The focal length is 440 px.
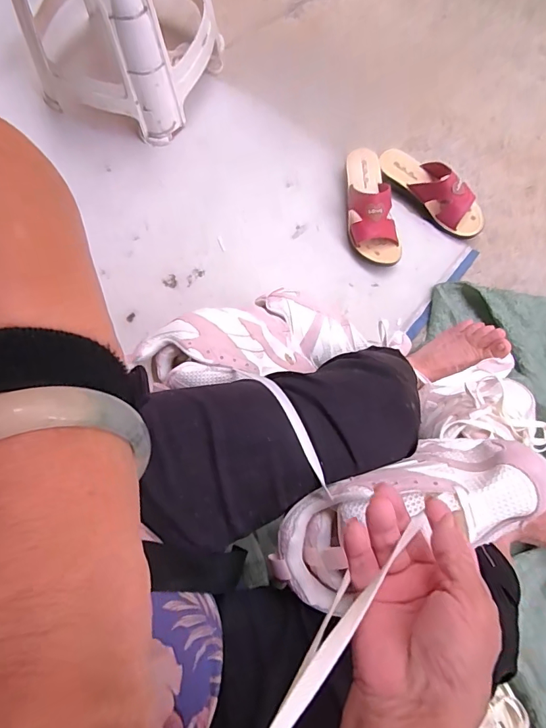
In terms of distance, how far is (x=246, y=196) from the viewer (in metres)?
0.85

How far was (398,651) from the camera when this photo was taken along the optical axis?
8.78 inches

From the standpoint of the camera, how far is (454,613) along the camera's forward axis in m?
0.22

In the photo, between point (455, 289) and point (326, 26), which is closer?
point (455, 289)

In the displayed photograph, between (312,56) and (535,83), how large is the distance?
0.47 metres

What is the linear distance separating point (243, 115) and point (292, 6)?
0.30 meters

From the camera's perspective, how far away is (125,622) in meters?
0.12

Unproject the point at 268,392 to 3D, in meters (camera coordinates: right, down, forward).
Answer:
(-0.004, 0.024, 0.374)

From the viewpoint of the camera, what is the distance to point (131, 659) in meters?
0.11

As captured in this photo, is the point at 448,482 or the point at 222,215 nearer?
the point at 448,482

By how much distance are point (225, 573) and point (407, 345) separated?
48.0 cm

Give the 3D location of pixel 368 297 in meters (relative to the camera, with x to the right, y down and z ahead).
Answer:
(0.174, -0.122, 0.808)

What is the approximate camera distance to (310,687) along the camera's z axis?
17.6 cm

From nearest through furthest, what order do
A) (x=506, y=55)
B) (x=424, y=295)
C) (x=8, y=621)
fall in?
(x=8, y=621) → (x=424, y=295) → (x=506, y=55)

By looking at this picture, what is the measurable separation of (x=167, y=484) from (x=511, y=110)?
100.9 centimetres

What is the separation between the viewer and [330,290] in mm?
813

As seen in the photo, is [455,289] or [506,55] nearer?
[455,289]

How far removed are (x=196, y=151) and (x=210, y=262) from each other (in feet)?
0.81

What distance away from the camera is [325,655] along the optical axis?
0.19 meters

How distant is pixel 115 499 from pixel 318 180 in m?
0.83

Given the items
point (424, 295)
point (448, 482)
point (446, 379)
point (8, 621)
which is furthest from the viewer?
point (424, 295)

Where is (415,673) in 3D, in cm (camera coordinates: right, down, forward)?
(6.8, 14.6, 21.0)

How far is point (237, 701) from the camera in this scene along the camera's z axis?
0.32m
